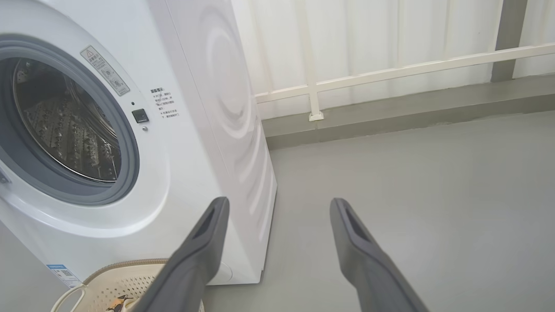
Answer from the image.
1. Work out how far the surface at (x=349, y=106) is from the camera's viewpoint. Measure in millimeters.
about 1410 mm
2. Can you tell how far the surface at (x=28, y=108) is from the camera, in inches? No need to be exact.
about 23 in
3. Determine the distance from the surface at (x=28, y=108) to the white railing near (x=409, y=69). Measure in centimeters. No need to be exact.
about 135 cm
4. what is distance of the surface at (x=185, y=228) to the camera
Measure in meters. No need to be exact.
about 0.52 m
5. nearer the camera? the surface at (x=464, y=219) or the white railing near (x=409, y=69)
the surface at (x=464, y=219)
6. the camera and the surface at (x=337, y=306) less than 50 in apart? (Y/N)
Y
